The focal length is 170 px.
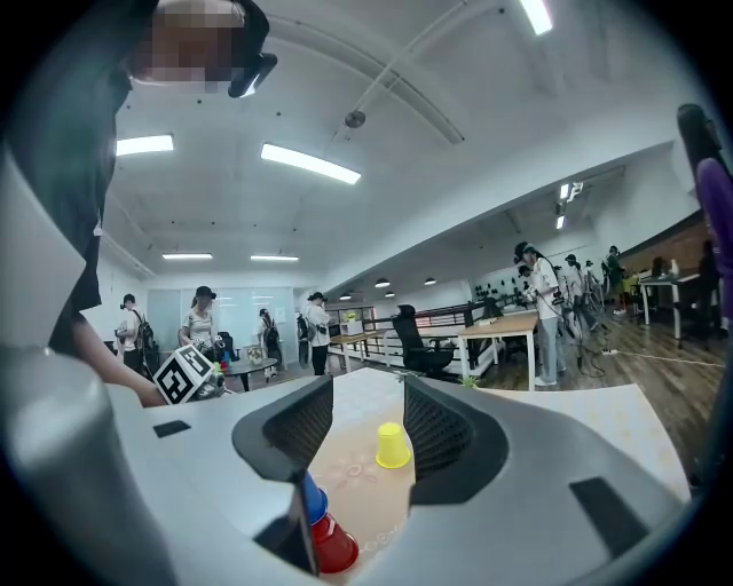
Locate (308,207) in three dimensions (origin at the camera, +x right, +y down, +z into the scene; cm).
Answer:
(-134.8, -195.6, 363.6)

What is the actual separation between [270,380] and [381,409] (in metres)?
3.776

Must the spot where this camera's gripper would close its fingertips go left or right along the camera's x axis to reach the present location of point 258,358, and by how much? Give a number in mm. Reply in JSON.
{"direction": "left", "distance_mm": 1160}

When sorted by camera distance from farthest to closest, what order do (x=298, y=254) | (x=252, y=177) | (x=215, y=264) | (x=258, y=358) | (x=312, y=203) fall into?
(x=298, y=254) → (x=215, y=264) → (x=312, y=203) → (x=252, y=177) → (x=258, y=358)

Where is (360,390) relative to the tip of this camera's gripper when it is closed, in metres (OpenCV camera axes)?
(-0.025, 0.376, 0.592)

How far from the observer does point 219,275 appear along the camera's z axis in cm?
407.3

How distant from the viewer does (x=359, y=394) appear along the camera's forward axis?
2.178 ft

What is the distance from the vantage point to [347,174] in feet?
6.327

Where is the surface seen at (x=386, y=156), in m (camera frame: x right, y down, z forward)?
(0.325, -2.329, 2.497)

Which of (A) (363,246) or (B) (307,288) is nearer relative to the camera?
(A) (363,246)

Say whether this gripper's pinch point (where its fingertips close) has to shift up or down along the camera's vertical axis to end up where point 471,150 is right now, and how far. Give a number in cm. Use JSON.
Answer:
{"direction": "up", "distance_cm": 213.0}

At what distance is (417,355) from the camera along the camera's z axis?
2.028m

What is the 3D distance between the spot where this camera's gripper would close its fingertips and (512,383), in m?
2.464

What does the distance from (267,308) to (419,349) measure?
456.5cm

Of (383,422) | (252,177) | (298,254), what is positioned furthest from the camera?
(298,254)

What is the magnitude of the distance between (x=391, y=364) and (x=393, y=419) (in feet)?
9.792

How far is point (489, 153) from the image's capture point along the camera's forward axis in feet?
5.528

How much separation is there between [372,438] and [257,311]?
5282 mm

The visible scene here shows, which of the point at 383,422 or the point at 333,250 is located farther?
the point at 333,250

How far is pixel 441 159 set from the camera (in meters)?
2.283

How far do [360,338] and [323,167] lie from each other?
100.98 inches

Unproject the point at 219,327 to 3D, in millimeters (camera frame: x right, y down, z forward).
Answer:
(-4061, 964, 3863)

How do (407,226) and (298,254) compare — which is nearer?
(407,226)

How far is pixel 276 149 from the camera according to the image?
1.364 meters

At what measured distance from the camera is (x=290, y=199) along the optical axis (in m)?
3.262

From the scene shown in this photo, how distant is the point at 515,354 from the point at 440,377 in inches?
60.52

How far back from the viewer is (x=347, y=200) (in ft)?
11.802
